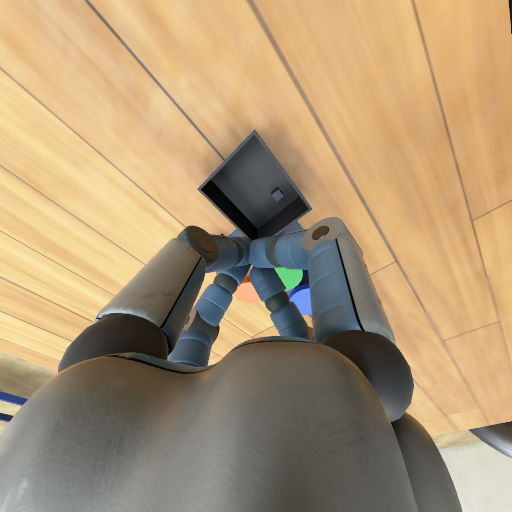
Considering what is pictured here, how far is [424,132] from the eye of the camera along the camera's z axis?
24.8cm

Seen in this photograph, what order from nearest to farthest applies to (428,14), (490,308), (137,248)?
(428,14)
(137,248)
(490,308)

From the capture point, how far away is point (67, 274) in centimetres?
37.6

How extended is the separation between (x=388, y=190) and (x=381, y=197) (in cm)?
1.2

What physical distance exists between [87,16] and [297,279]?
365 mm

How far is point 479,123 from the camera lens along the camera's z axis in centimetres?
24.3

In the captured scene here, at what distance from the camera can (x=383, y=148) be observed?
0.258 metres

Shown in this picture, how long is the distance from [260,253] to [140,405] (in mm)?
97

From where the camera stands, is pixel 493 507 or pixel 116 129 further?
pixel 493 507

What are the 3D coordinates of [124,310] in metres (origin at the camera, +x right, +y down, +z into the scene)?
(-0.034, 0.014, 0.050)

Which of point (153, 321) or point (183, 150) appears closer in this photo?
point (153, 321)

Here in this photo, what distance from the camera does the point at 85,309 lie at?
431 mm

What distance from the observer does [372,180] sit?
28.1 cm

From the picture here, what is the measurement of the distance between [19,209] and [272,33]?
431 millimetres

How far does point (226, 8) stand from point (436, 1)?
205mm

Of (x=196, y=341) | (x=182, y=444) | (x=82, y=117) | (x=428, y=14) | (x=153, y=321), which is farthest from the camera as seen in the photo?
(x=82, y=117)

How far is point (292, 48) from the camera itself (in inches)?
8.13

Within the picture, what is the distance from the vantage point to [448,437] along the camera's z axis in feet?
11.165

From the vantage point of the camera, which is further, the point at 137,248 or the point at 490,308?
the point at 490,308

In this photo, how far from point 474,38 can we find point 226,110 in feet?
0.888

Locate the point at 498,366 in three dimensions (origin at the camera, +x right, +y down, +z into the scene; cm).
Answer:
(71.0, 32.4, 56.8)

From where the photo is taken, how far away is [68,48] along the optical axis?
0.677ft

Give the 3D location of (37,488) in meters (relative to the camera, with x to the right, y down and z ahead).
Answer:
(-0.029, 0.030, 0.025)
